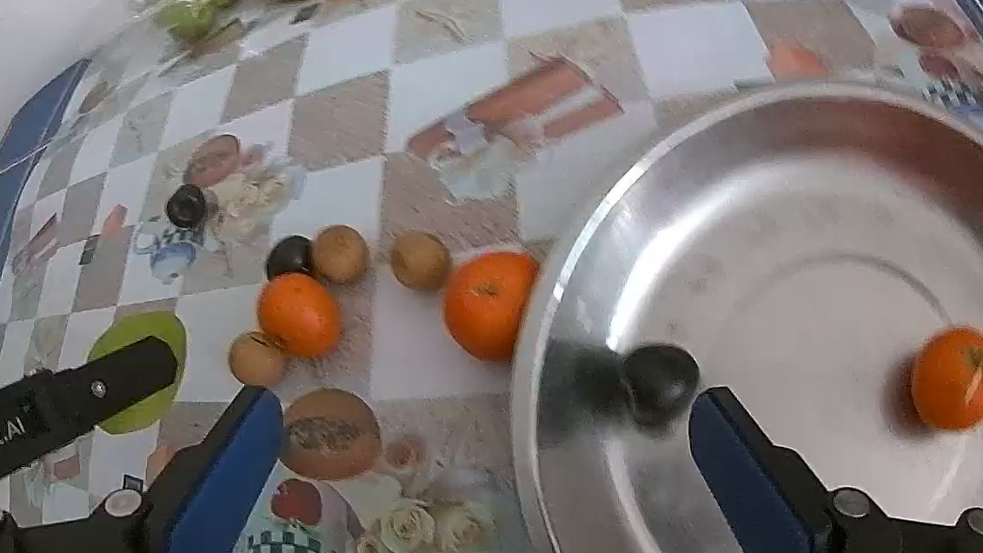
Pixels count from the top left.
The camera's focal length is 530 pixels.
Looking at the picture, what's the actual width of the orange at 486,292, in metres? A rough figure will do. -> approx. 0.03 metres
